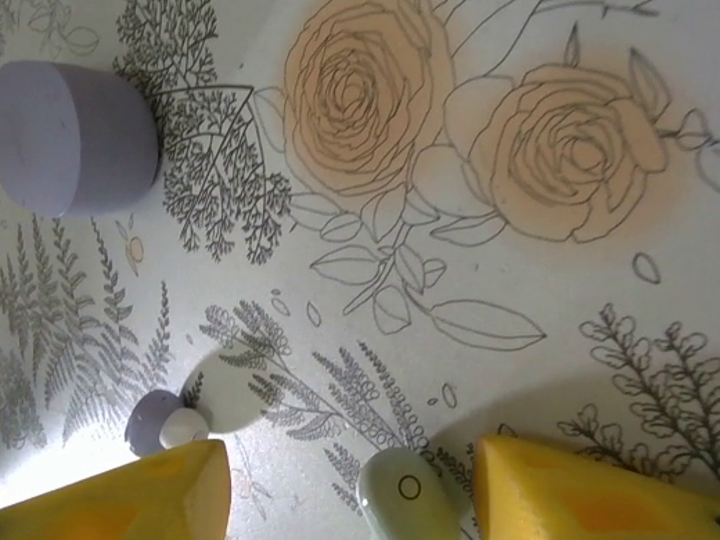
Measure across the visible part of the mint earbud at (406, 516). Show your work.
Real size ≈ 1.6 cm
Edges: (367, 524), (452, 507)
Apparent size = √((452 - 367)² + (524 - 507)²) = 87 px
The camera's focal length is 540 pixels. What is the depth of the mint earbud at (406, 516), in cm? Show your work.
Distance from the camera = focal length · real size / apparent size = 540 · 1.6 / 87 = 9.9 cm
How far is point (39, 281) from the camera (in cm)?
21.2
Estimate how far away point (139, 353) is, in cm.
16.9
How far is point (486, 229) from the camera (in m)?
0.090
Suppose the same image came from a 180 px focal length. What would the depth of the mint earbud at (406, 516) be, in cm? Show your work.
Distance from the camera = focal length · real size / apparent size = 180 · 1.6 / 87 = 3.3 cm
